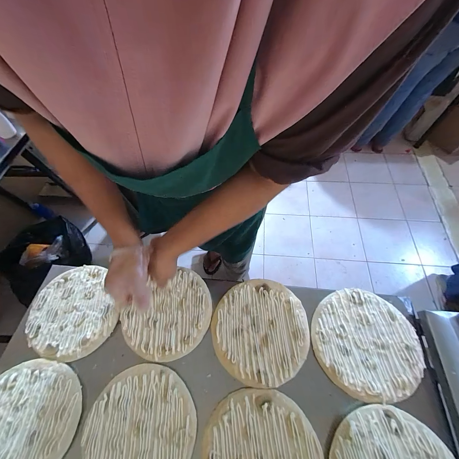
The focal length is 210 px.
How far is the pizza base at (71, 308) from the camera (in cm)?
47.6
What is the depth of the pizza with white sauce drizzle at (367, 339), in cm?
42.1
